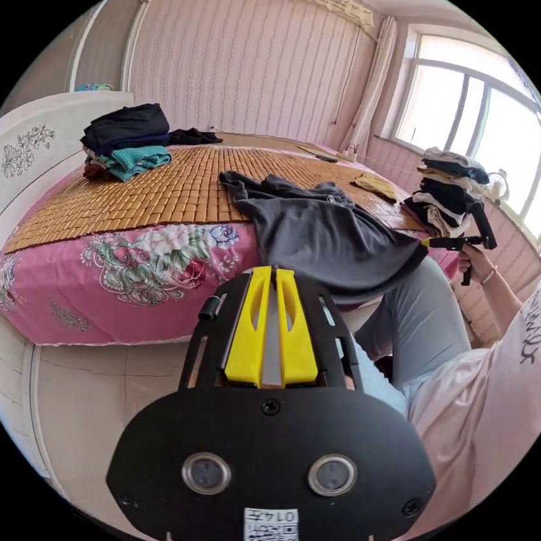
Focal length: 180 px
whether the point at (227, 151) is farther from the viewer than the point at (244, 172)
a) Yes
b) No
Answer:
a
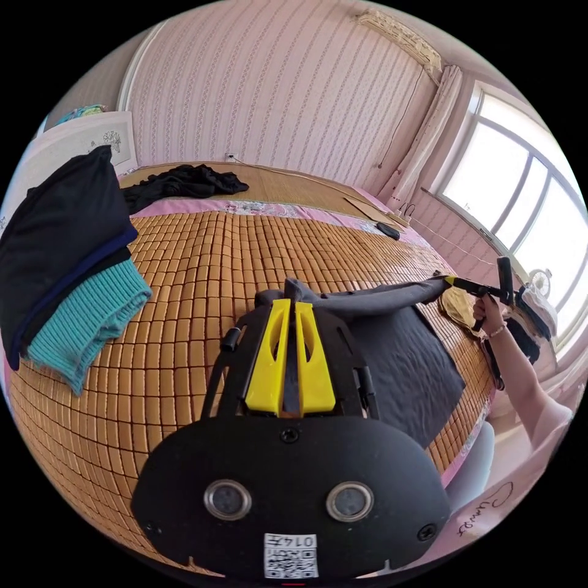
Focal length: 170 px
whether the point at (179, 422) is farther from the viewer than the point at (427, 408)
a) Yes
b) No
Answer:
b
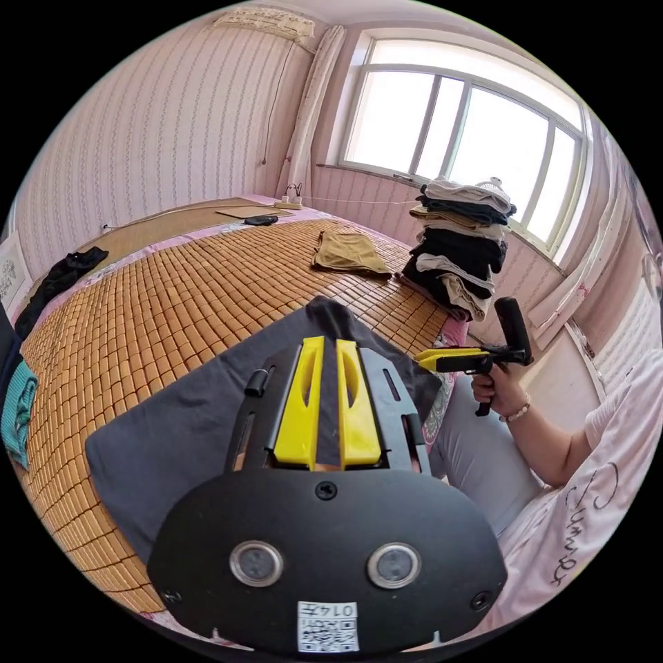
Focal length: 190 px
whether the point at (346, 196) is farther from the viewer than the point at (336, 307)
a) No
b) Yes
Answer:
b
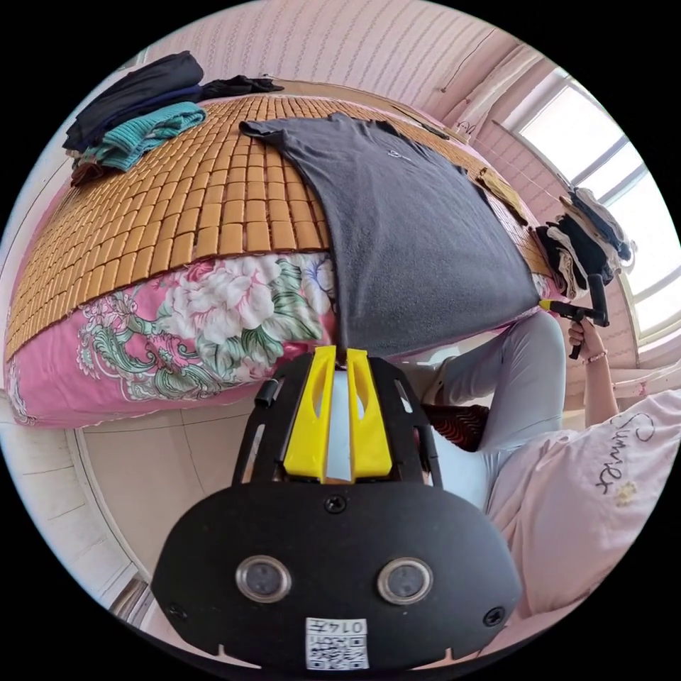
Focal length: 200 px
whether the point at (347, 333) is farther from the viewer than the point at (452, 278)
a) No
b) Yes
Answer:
a
